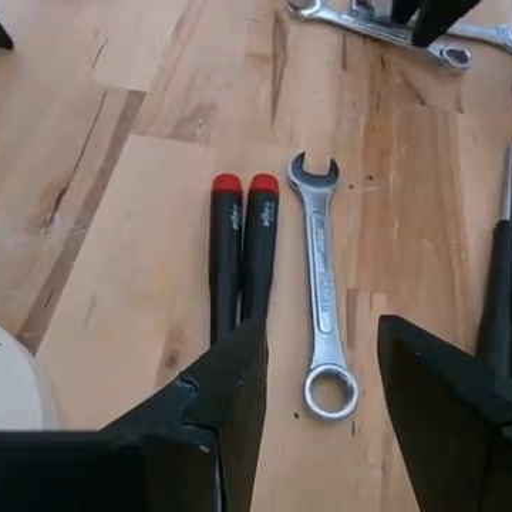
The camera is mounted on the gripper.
Operator: How far apart sideways are the gripper tips and the screwdriver at pixel 495,327, and in what direction? Use mm.
Robot: The side-to-side move that centers the gripper on the screwdriver at pixel 495,327 is 77 millimetres to the right.
Operator: Is my end effector aligned on the wrench at pixel 315,185 inside 30 millimetres? Write 1 for yes and 0 for no.
Robot: 1
Operator: In the approach direction, what's the distance between the fingertips and the screwdriver at pixel 495,327? Use mm.
Robot: Moving straight along its axis, the tool tip reaches the level of the screwdriver at pixel 495,327 after 72 millimetres.
Operator: how far forward must the claw go to be level with the wrench at pixel 315,185
Use mm.
Robot: In the pointing direction, the distance still to close between the jaws and the wrench at pixel 315,185 is 125 millimetres.
